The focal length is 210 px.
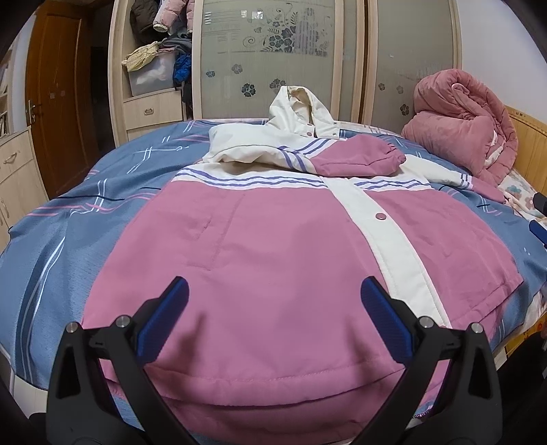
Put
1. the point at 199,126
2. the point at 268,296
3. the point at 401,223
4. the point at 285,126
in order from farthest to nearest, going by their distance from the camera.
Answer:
the point at 199,126 > the point at 285,126 > the point at 401,223 > the point at 268,296

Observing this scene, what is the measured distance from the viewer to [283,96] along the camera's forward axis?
60.7 cm

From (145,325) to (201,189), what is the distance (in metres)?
0.227

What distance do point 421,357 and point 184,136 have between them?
2.320 feet

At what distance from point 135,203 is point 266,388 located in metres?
0.267

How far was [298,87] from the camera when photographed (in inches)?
24.88

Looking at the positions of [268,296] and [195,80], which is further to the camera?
[195,80]

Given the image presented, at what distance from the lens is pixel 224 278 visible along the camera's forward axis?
15.5cm

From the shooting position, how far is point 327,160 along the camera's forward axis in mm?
384

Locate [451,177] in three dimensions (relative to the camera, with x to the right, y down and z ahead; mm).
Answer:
(462, -105, 395)

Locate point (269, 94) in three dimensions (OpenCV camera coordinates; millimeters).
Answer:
(-26, -666, 1007)

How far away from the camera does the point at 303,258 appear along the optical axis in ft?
0.580

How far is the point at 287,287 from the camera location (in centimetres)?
15.4

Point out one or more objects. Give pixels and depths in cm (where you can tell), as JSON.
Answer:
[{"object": "brown door", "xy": [58, 102]}, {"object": "bed", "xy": [68, 219]}, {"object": "jacket", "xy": [273, 260], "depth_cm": 17.2}, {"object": "wardrobe", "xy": [273, 54], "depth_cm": 87.3}, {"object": "white placket", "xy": [386, 232], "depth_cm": 21.9}]

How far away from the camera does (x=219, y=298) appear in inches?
5.54

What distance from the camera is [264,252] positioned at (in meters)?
0.178

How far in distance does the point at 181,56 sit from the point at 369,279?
1.339m

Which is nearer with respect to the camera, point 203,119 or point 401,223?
point 401,223
